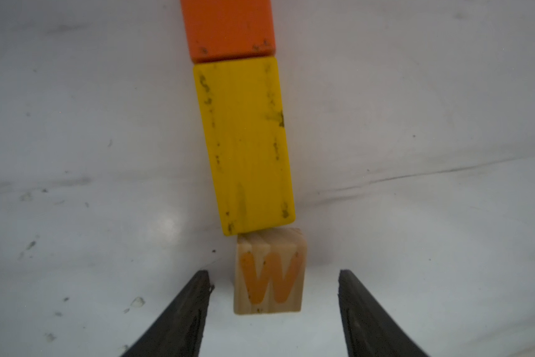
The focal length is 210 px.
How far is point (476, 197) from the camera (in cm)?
11.1
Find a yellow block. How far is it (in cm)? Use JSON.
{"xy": [245, 143], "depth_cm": 7.3}
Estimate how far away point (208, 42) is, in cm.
6.6
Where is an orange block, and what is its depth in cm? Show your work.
Pixel: (226, 19)
Endpoints: (184, 22), (272, 13)
Size in pixels = √((272 − 184)² + (22 − 13)²) = 88 px
Real size ≈ 2.8 cm
Distance = focal length × real size ÷ size in pixels = 210 × 2.8 ÷ 88 = 6.7 cm
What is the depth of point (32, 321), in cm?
8.8
